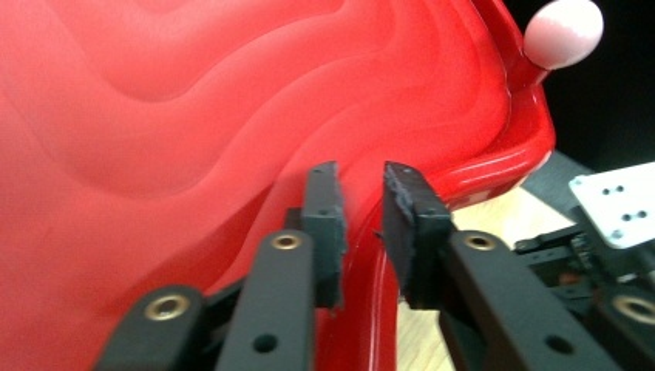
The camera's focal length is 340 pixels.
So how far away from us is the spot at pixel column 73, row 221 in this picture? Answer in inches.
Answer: 3 in
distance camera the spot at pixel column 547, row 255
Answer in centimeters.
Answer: 25 cm
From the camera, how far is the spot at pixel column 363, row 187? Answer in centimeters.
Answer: 12 cm
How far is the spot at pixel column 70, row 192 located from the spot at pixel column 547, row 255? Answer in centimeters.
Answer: 29 cm
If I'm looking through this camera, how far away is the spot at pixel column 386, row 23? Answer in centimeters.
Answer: 15 cm
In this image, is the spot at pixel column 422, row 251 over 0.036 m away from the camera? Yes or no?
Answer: Yes
